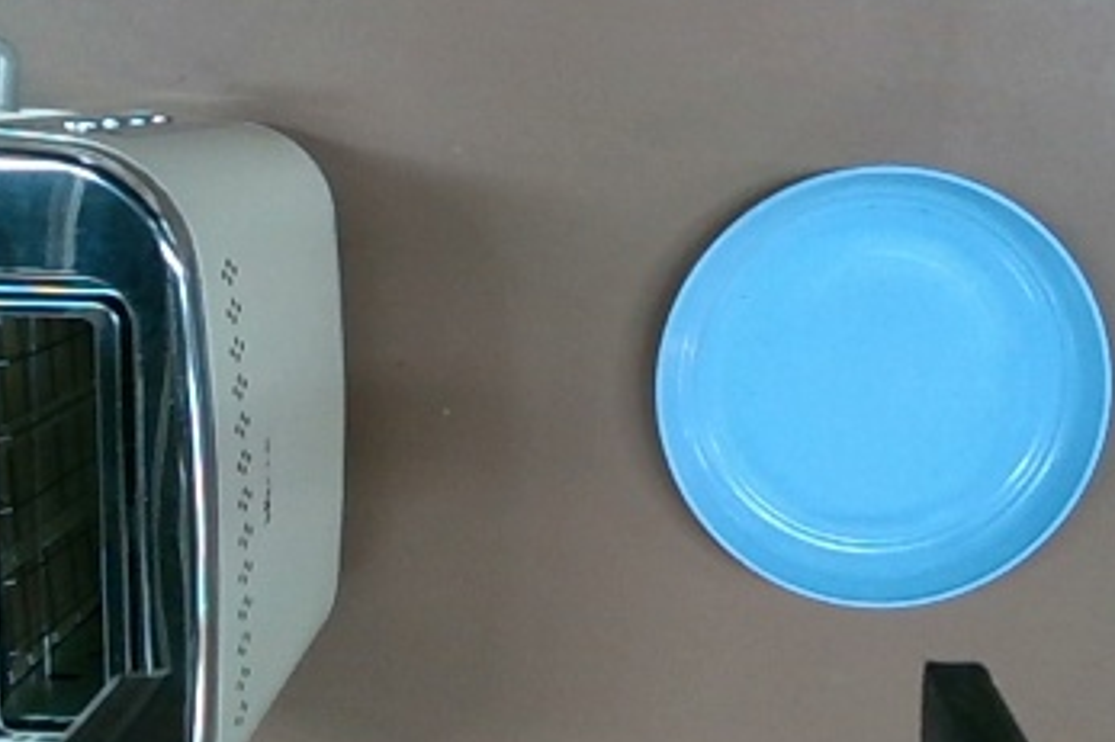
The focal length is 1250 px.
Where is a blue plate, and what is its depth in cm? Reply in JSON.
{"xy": [882, 354], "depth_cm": 56.0}
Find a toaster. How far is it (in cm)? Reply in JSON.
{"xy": [110, 277], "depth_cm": 38.0}
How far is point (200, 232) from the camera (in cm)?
39.9
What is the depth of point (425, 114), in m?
0.56
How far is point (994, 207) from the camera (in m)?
0.54
